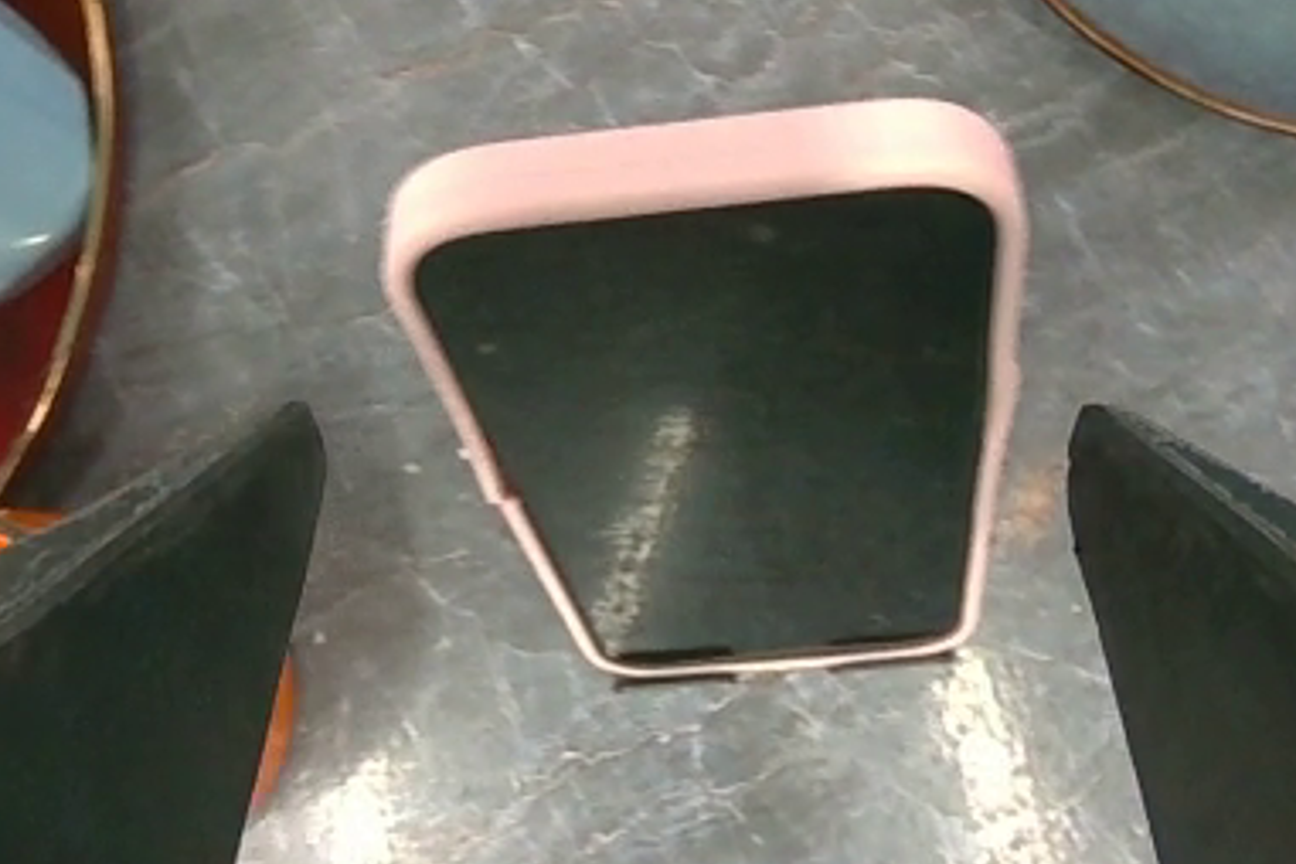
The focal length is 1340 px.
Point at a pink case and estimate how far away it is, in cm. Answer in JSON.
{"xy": [869, 144], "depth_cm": 14.4}
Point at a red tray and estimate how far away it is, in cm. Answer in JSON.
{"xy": [15, 382], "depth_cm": 32.2}
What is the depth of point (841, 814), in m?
0.303
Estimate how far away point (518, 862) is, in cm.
30.5
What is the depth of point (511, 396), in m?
0.174
